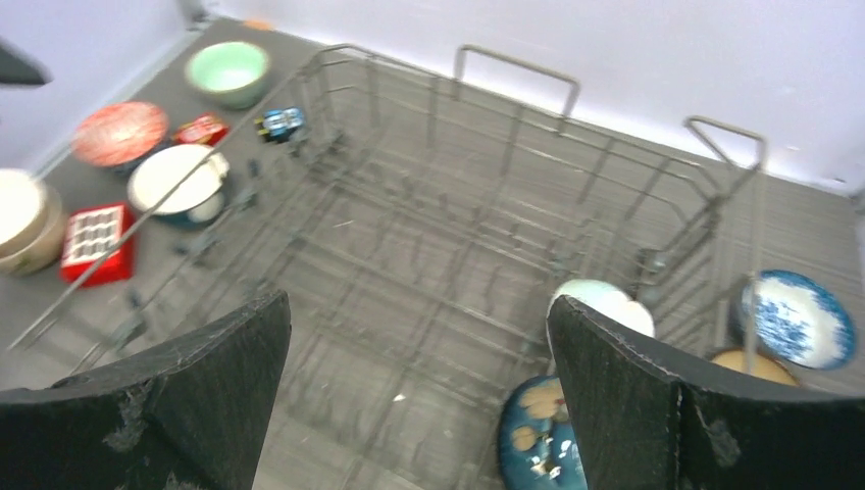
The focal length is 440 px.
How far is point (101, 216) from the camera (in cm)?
54.9
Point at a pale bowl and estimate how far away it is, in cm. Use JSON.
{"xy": [20, 219], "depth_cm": 47.9}
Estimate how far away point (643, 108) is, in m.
0.683
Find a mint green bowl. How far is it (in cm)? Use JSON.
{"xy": [226, 69], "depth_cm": 69.3}
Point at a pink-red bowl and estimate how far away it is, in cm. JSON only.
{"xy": [120, 133], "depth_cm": 59.2}
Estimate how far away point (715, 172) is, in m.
0.673
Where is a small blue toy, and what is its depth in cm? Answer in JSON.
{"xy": [281, 120], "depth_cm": 66.5}
